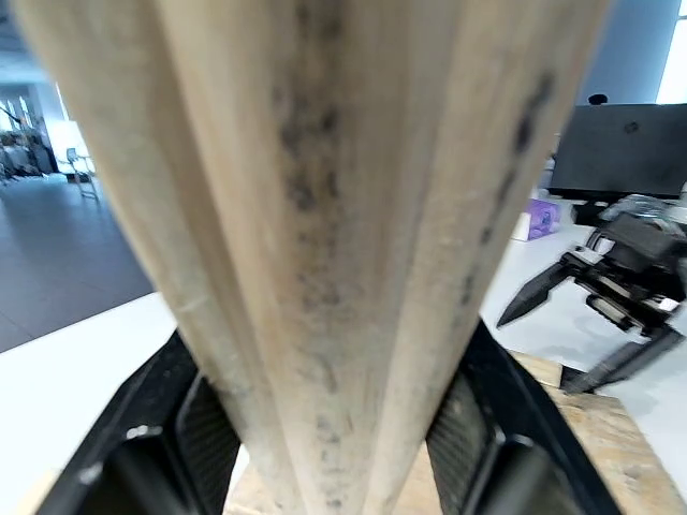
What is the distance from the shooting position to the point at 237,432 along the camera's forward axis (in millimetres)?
68

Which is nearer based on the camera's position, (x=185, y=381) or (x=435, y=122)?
(x=435, y=122)

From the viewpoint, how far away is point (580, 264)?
0.252 meters

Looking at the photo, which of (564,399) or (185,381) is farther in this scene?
(564,399)

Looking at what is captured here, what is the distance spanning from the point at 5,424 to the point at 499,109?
380mm

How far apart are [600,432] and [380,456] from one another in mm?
234

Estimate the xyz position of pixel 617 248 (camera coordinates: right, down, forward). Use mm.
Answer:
(186, -19, 223)

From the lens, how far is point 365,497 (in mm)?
80

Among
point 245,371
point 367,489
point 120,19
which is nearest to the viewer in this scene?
point 120,19

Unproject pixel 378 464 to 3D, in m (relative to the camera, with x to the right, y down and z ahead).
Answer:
(0.007, 0.040, 0.070)

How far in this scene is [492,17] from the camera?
2.9 cm

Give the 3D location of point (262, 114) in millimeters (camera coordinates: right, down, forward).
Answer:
(-8, -15, 30)

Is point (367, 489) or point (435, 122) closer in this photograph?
point (435, 122)

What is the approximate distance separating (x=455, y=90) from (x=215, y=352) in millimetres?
49

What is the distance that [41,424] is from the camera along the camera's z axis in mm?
252

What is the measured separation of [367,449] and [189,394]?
3.6cm

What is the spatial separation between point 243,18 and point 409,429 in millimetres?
68

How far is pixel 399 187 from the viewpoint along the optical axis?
36mm

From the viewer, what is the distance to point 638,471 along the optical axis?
19.4 cm

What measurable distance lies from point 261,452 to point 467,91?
0.073m

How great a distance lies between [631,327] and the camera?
0.760ft

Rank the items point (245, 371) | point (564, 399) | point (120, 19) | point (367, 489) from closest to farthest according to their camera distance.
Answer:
point (120, 19) < point (245, 371) < point (367, 489) < point (564, 399)

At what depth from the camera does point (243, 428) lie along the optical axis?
0.214ft
